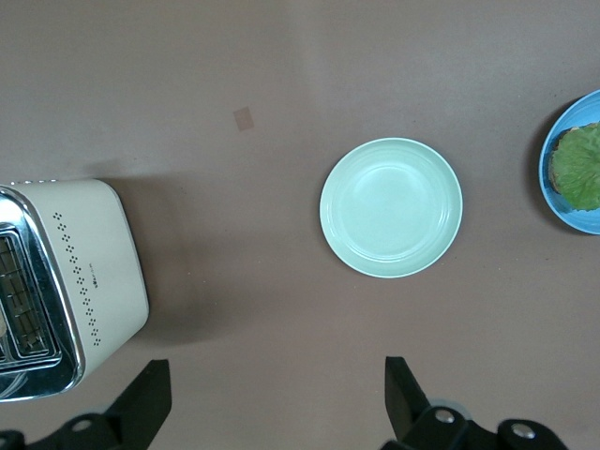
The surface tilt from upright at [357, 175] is 80°.
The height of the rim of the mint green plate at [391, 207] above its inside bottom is 1.3 cm.
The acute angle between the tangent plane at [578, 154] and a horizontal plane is 20°.
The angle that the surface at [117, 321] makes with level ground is 90°.
